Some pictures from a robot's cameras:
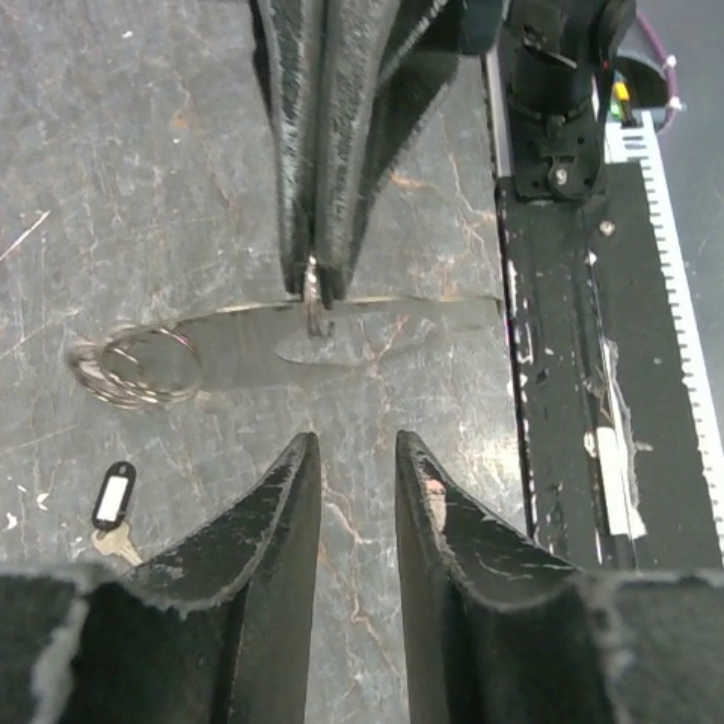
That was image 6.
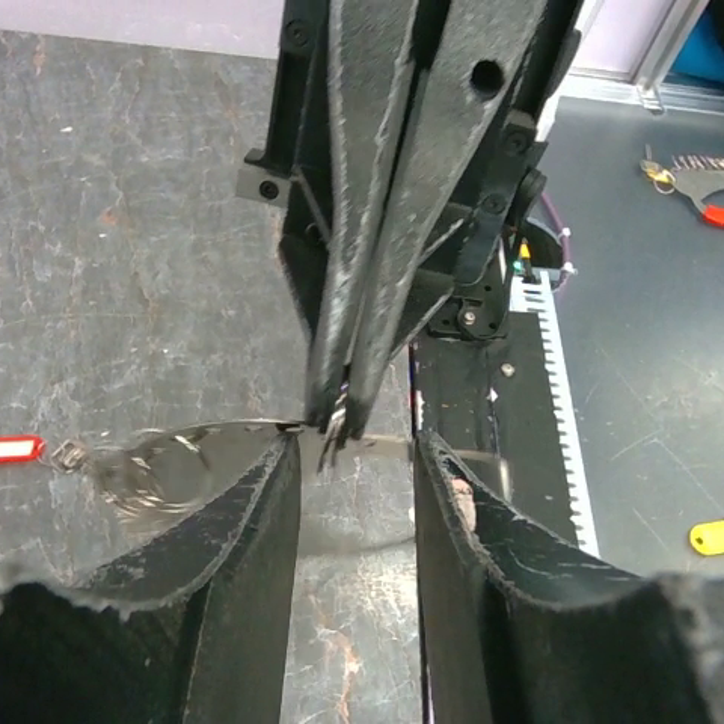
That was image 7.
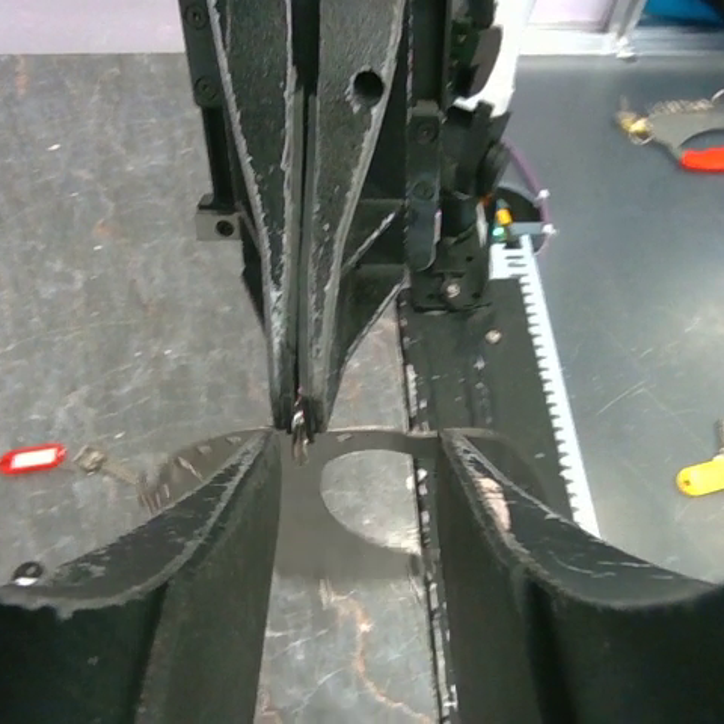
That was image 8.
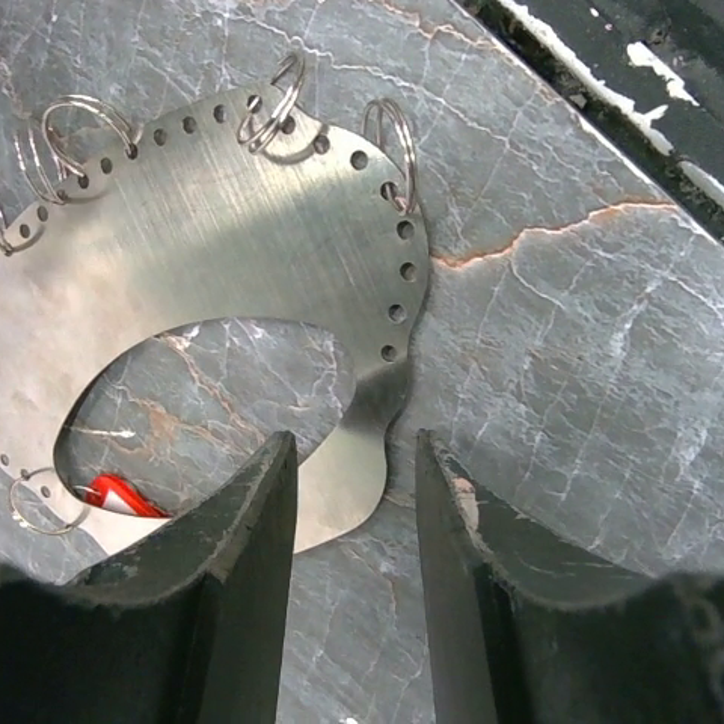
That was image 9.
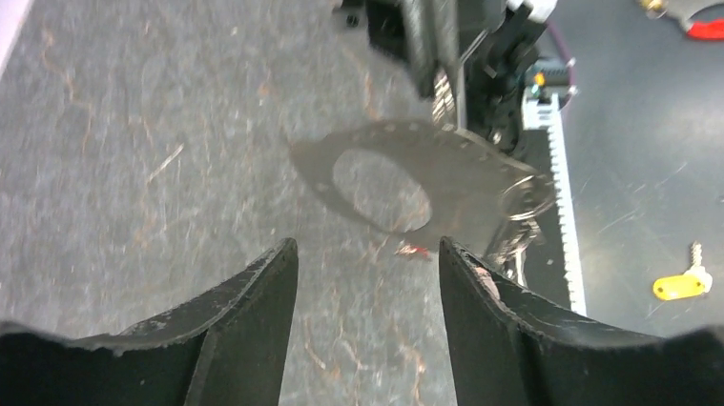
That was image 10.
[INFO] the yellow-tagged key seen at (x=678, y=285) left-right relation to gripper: right
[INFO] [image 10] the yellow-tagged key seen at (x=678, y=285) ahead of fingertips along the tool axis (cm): 11.9
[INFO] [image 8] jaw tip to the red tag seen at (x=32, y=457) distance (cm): 42.0
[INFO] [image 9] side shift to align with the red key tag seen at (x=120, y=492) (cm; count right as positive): -7.5
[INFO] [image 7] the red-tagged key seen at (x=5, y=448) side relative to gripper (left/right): left
